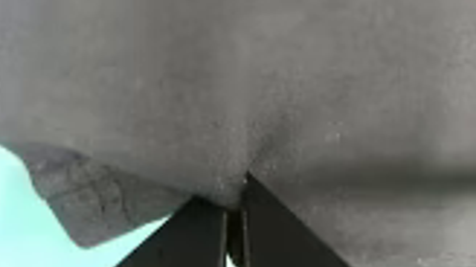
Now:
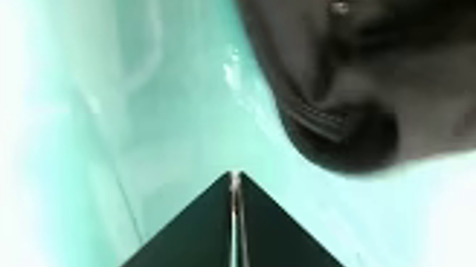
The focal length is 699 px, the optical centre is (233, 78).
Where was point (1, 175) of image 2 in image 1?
out of view
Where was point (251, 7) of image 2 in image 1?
out of view
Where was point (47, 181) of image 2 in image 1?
out of view
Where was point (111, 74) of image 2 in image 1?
out of view
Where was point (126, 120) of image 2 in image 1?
out of view
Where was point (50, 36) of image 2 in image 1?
out of view
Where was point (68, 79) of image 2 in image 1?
out of view
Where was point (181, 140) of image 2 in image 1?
out of view
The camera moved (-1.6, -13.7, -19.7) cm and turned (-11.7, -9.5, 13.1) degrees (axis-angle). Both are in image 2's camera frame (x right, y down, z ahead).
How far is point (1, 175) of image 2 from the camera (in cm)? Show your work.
Same point in image 1: out of view, so can't triangulate
Depth by eye ≈ 32.9 cm
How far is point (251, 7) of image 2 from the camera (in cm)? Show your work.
Same point in image 1: out of view, so can't triangulate
Depth by eye ≈ 32.1 cm
